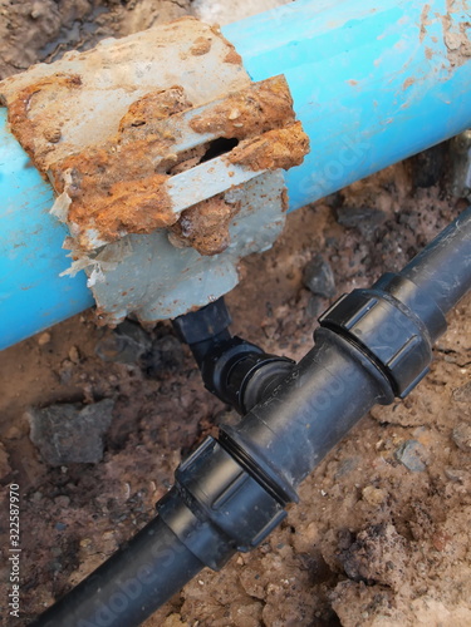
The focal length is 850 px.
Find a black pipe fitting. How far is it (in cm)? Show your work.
Pixel: (229, 358)
Opposite edges: (187, 314), (264, 395)
Apparent span = sqrt((264 - 187)^2 + (395 - 314)^2) = 112 px
True span: about 9.8 cm
Depth = focal length * true span / apparent span = 850 * 9.8 / 112 = 74.4 cm
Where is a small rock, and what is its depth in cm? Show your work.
Pixel: (70, 432)
Opposite edges: (30, 439), (109, 424)
Apparent span = sqrt((109 - 30)^2 + (439 - 424)^2) = 80 px
True span: about 7.6 cm
Depth = focal length * true span / apparent span = 850 * 7.6 / 80 = 80.8 cm
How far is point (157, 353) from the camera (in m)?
0.856
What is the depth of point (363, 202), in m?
0.912
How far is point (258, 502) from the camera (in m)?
0.625
